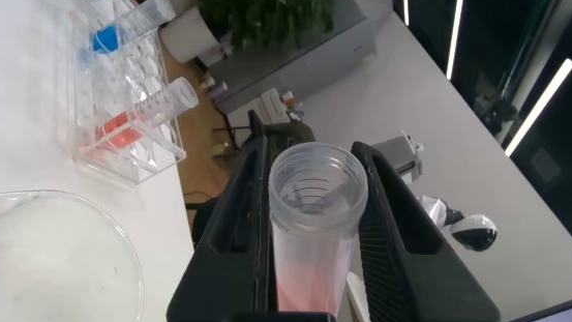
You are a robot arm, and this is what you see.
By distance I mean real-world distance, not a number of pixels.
how far is it point (396,61) to point (448,137)
1.01 m

What depth would a depth sensor at the camera report for point (175,42)?
2.88 m

how much further is point (338,84) than point (507,300) from the cam
1.21 m

Estimate the real-world distance between point (426,26) and point (175,42).
3.98 m

I need to know: is point (448,137) over 1.3 m from the camera? (yes/no)
Yes

What's the depth to point (426,26)?
5.14 m

At what distance from the camera does point (273,64) appear?
3.28 m

